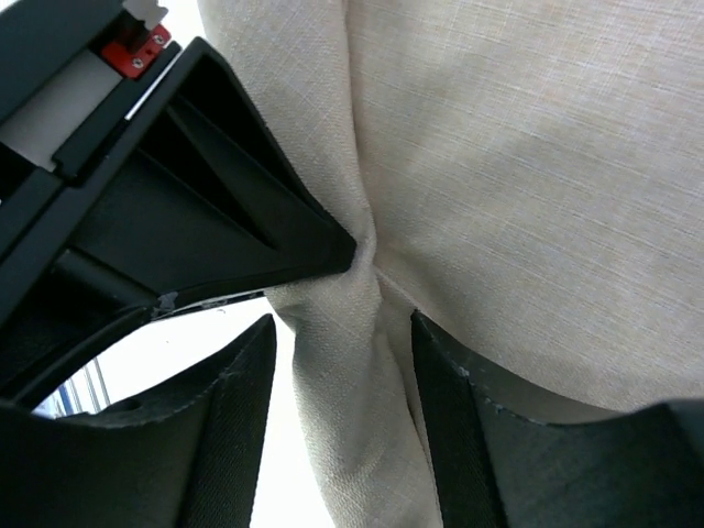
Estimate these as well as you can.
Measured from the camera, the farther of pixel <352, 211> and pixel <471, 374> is pixel <352, 211>.
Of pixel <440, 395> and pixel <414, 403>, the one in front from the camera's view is pixel <440, 395>.
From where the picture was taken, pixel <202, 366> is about 101 millimeters away.
